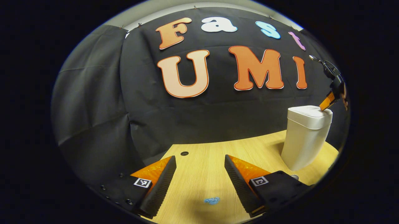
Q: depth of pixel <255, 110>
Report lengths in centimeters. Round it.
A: 57cm
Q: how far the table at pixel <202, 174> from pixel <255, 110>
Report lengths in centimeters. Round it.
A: 51cm
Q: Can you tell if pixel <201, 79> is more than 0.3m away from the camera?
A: yes
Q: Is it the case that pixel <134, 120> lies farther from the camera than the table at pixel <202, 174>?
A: yes
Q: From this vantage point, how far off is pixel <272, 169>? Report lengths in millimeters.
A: 279mm
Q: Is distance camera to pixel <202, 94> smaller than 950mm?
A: yes
